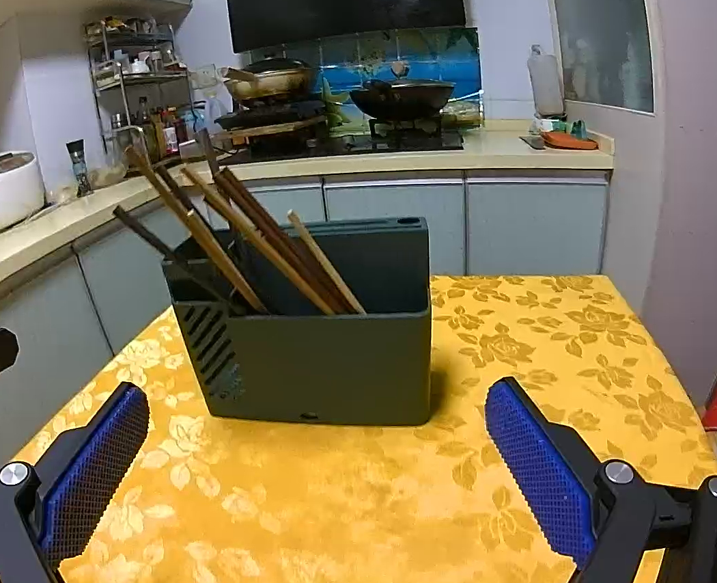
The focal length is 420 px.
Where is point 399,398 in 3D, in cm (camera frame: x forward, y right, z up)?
(33.9, 3.5, -8.8)

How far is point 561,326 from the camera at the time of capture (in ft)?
1.506

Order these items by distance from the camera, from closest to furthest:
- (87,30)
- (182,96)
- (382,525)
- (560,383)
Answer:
(382,525), (560,383), (87,30), (182,96)

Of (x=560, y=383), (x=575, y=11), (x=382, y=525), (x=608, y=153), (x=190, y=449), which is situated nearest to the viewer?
(x=382, y=525)

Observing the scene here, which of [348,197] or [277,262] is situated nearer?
[277,262]

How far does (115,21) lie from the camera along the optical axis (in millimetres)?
1054

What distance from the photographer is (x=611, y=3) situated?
2.221ft

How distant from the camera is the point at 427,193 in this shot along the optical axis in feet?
3.330

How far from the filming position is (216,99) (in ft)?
4.806

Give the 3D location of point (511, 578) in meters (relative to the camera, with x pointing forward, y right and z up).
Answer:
(0.211, 0.102, -0.183)

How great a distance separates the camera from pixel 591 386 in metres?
0.361

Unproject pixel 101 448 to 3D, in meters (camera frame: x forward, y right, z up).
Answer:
(0.079, -0.058, -0.037)

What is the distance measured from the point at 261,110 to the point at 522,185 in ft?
2.552

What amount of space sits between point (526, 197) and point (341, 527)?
2.979ft

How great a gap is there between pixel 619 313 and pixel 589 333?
0.233 feet

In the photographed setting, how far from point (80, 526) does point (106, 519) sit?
27.5 cm

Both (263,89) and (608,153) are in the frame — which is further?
(263,89)

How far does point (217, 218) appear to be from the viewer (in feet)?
3.839

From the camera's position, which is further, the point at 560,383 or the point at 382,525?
the point at 560,383

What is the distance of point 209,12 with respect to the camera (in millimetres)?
1367

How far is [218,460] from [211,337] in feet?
0.352

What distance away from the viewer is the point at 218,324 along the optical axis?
0.324 metres

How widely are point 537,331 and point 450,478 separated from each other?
232mm
